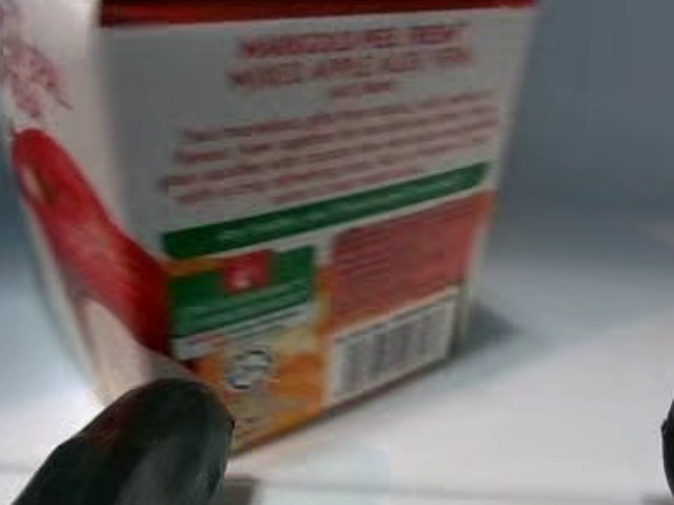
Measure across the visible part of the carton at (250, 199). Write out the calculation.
Actual span ≈ 8.3 cm
Edges: (23, 199), (492, 199)
Apparent span = 492 - 23 = 469 px
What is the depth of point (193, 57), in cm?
8.4
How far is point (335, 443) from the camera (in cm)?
13.1
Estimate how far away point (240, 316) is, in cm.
10.8
